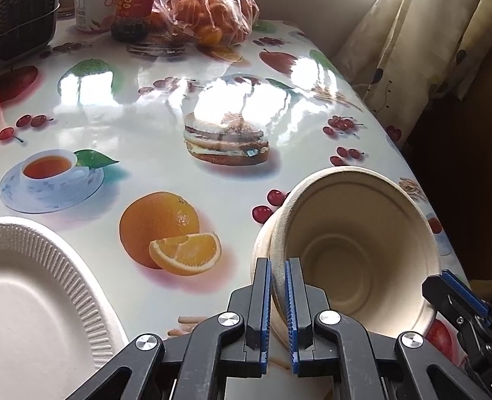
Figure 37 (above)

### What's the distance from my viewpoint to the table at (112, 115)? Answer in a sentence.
It's about 24.6 centimeters away.

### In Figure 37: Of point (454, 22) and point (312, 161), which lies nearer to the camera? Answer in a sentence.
Point (312, 161) is nearer the lens.

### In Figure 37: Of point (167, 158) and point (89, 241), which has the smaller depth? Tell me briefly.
Point (89, 241).

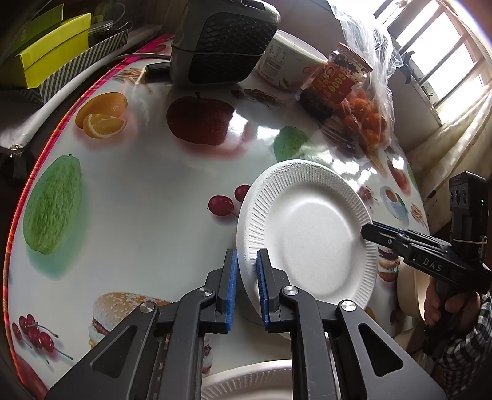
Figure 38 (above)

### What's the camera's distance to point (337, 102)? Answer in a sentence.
I'd estimate 24.4 centimeters.

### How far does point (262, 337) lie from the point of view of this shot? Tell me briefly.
About 12.3 centimeters.

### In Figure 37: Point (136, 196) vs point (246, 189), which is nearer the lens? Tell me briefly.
Point (136, 196), I think.

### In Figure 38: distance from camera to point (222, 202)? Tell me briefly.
15.6 centimeters.

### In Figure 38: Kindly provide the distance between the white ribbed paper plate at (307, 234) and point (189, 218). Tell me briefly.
roughly 10.5 centimeters

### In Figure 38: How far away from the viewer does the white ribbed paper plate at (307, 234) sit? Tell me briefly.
16.6 centimeters.

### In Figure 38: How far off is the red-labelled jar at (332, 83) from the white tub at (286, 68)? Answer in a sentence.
They're about 7.6 centimeters apart.

